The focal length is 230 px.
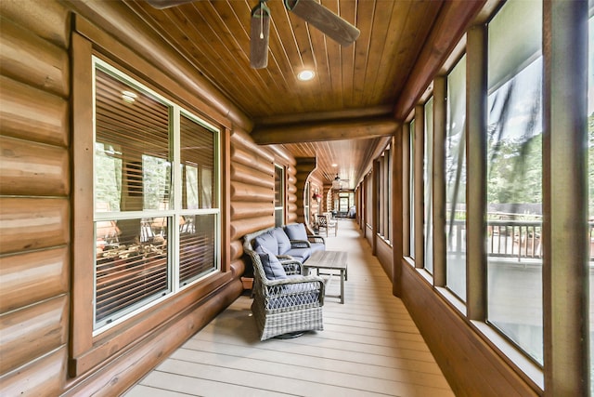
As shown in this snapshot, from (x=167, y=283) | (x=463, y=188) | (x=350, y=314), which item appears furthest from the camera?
(x=350, y=314)

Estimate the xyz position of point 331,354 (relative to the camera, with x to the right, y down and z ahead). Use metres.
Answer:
(0.32, 1.44, 2.15)

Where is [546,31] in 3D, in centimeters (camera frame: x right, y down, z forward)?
(104, -70, 97)

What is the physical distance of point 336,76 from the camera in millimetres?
2566

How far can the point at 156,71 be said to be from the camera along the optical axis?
2.00 meters

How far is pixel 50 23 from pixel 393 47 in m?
2.41

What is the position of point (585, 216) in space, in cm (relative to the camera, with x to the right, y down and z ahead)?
(111, 7, 90)

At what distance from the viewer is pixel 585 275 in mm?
900

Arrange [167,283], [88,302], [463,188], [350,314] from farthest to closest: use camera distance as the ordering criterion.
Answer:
[350,314] > [167,283] > [463,188] > [88,302]

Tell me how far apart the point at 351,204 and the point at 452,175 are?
71.2 ft

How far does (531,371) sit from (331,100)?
3053 mm

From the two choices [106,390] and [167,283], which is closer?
[106,390]

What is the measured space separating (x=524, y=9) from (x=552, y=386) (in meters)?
1.77

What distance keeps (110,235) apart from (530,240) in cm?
262

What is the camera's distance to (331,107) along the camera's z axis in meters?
3.40

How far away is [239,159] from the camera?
138 inches

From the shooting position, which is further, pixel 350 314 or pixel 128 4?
pixel 350 314

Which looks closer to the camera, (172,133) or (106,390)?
(106,390)

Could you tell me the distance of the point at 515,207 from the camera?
129 centimetres

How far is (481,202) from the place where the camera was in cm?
153

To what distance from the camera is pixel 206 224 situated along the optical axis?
2.92 metres

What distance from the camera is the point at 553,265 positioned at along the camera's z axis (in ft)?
3.05

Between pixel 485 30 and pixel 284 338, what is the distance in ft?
9.89
